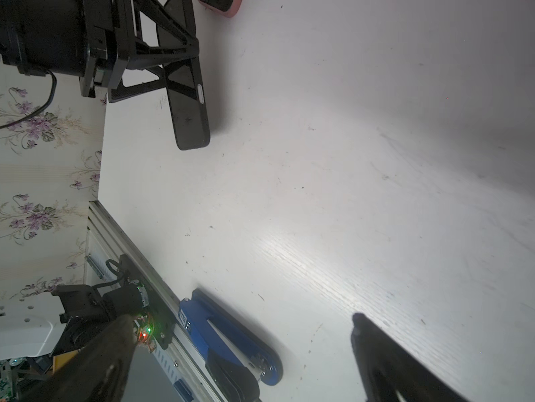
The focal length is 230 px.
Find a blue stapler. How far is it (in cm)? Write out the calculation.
Position in the image: (212, 327)
Opposite edges: (188, 298), (258, 384)
Span in pixels = √((258 - 188)² + (384 - 298)²) = 111 px
Actual span ≈ 13.7 cm
Depth = focal length · actual span / span in pixels = 230 · 13.7 / 111 = 28.4 cm
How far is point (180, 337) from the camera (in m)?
0.39
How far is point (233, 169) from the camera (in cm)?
28.5
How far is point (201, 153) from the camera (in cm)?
32.1
